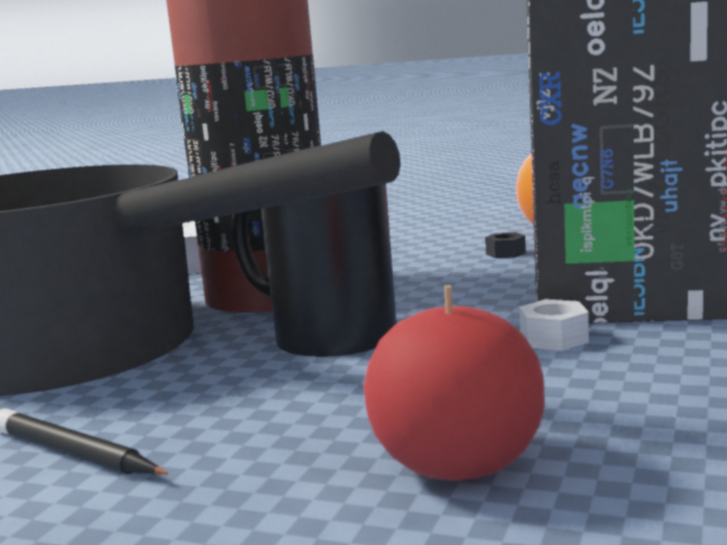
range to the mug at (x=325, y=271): 0.476m.
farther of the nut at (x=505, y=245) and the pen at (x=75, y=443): The nut.
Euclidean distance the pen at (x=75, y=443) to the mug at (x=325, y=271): 0.155m.
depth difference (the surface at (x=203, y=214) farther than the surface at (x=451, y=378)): 0.124m.
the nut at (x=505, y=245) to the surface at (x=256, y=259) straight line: 0.192m.
